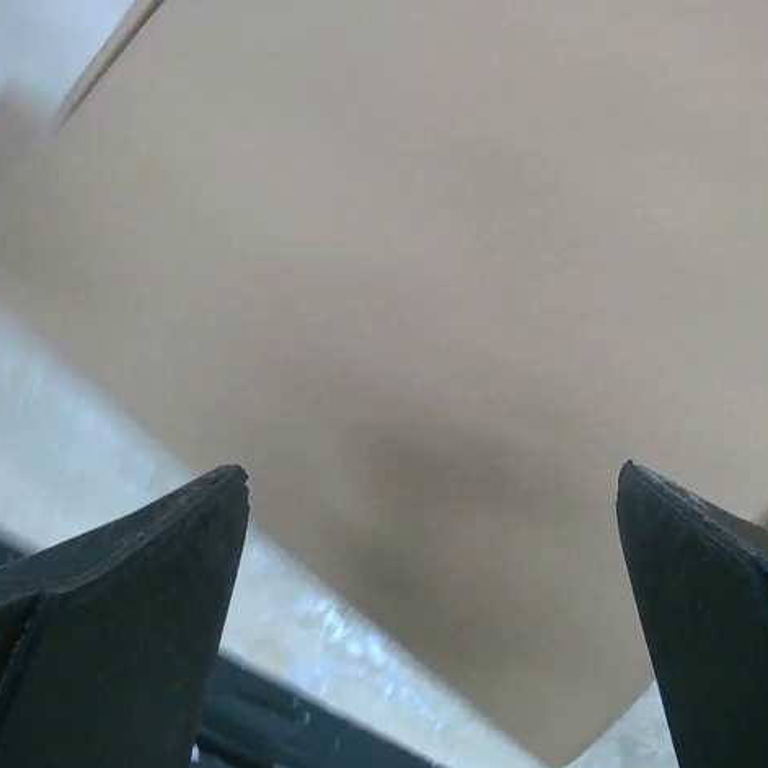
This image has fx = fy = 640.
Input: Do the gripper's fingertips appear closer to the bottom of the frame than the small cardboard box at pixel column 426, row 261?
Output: yes
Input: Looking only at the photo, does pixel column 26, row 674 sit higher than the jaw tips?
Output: no
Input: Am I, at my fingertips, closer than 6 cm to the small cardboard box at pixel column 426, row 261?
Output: no
